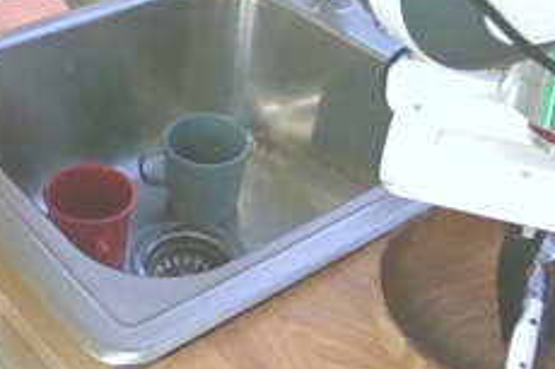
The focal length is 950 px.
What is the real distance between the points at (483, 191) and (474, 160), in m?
0.020
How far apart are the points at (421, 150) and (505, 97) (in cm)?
5.6
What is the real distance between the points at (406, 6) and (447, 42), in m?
0.022
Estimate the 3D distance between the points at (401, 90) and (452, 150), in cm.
4.3
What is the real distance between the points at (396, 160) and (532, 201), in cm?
7.3
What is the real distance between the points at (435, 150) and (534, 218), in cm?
6.3
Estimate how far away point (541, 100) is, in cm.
45.2
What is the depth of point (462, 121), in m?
0.500
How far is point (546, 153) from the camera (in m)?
0.489
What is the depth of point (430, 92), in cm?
50.1
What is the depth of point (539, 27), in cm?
37.3
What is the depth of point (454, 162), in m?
0.515
